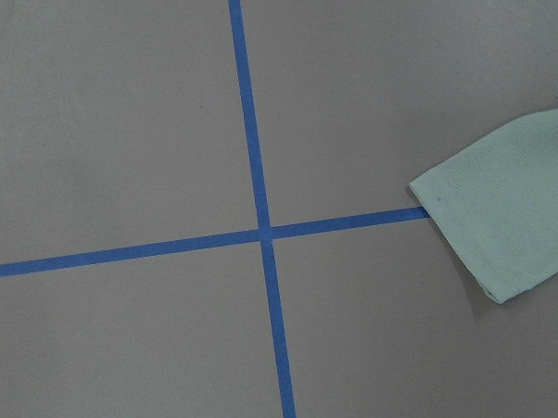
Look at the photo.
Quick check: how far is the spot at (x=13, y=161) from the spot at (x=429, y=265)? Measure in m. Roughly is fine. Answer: 0.35 m
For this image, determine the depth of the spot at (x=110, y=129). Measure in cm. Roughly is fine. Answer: 36 cm
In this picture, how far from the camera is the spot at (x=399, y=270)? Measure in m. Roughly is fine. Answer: 0.35 m
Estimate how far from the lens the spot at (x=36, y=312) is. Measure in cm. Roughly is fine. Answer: 35 cm
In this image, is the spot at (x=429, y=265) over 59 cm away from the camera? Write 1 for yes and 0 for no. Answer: 0
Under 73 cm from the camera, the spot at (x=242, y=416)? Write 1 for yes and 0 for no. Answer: 1
